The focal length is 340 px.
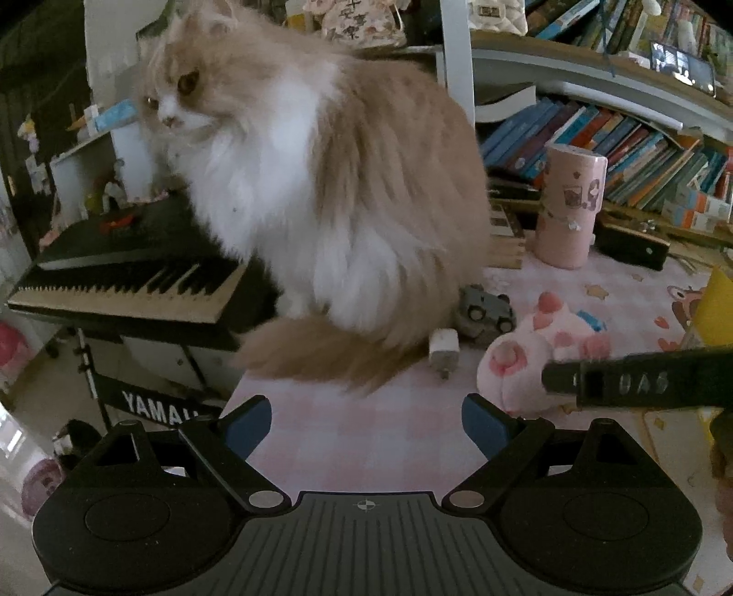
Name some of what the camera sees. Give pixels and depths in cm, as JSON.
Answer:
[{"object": "black case", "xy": [632, 245], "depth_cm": 40.2}, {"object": "white plug", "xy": [444, 350], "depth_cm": 27.8}, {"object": "keyboard", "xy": [129, 284], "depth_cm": 46.3}, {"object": "grey toy car", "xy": [484, 311], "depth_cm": 28.8}, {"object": "pink cylinder", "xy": [570, 206], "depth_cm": 36.4}]

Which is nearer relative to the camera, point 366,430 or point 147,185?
point 366,430

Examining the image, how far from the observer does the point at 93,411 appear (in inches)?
36.70

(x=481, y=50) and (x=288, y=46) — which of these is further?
(x=481, y=50)

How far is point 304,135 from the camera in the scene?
21.2cm

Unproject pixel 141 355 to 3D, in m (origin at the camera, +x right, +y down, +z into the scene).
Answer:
(-0.844, 0.142, 1.068)

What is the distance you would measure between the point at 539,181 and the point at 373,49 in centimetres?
36.9

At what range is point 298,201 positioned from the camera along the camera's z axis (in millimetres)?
239

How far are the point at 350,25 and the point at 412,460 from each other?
55.2 centimetres

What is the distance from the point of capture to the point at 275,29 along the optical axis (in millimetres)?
177

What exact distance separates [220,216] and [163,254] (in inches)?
13.18

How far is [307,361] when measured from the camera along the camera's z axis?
0.987 ft

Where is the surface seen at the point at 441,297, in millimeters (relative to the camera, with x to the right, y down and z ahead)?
(59, -16, 277)

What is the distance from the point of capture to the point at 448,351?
0.277 meters

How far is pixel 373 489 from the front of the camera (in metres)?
0.212

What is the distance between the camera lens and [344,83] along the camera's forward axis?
0.210 metres

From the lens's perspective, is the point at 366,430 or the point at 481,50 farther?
the point at 481,50

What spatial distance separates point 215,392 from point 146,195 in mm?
699
